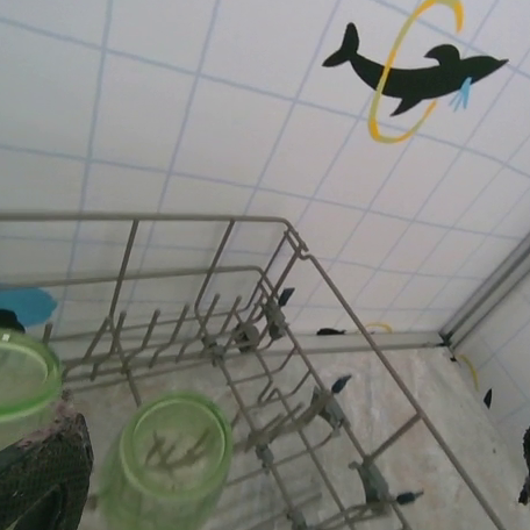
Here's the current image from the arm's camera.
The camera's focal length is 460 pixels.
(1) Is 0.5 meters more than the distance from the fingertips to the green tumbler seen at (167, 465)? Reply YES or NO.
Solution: YES
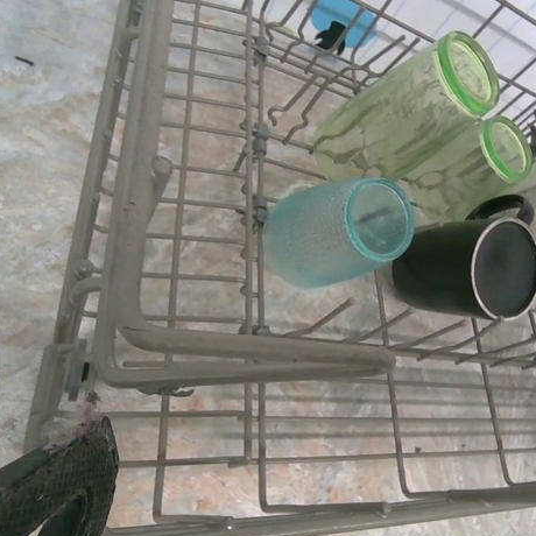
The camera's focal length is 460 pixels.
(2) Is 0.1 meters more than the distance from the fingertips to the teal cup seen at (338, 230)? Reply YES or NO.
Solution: NO
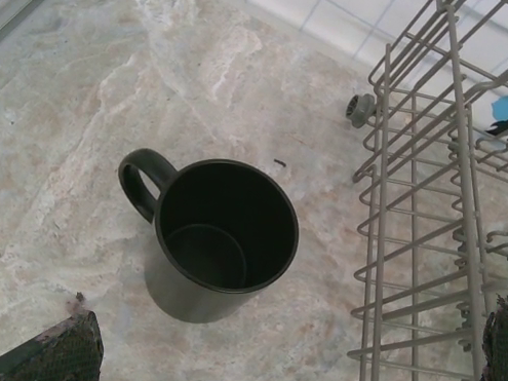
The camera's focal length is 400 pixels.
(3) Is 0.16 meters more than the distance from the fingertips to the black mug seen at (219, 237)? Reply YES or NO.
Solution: NO
